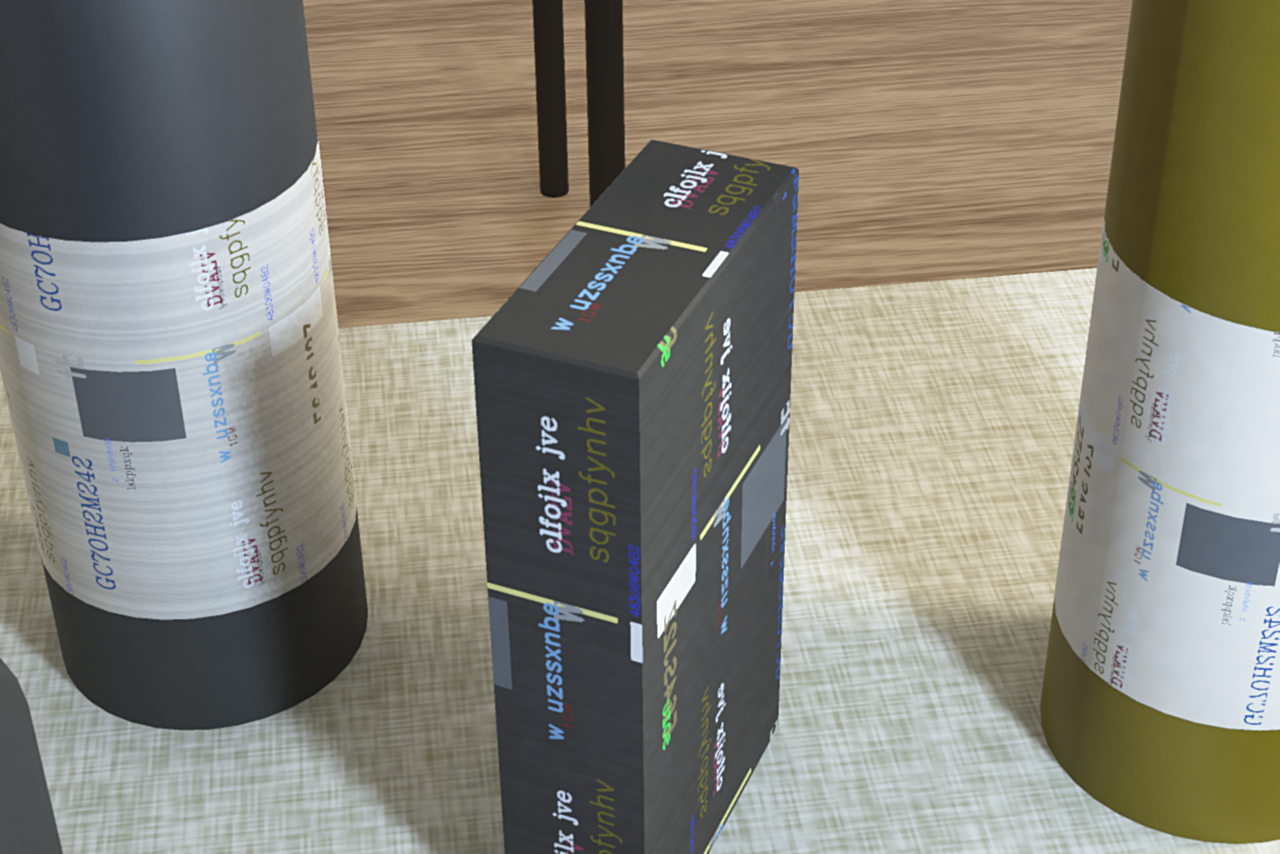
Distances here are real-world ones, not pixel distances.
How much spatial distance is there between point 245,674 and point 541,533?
16.2cm

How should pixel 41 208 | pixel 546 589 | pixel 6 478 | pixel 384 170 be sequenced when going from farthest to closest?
1. pixel 384 170
2. pixel 6 478
3. pixel 41 208
4. pixel 546 589

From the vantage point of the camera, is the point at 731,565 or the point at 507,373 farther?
the point at 731,565

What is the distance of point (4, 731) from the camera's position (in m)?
0.320

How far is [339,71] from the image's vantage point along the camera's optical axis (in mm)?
2307

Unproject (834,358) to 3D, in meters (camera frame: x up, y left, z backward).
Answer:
(0.023, -0.067, -0.745)

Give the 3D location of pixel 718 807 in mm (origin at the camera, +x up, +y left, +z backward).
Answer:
(-97, -20, -556)

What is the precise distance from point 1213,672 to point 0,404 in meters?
0.410

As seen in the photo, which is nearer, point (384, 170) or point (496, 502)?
point (496, 502)

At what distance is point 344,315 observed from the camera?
6.280 ft

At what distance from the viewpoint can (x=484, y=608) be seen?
63.9cm

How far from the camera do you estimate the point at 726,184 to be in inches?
19.23

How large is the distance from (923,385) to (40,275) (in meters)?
0.320

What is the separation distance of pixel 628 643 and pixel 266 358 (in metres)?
0.133

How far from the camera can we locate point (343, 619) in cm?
60.9

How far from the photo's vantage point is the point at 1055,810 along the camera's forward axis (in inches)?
22.43

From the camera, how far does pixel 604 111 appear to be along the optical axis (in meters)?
1.611

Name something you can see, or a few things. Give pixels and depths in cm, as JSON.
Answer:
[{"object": "box", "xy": [640, 506], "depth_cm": 44.5}]
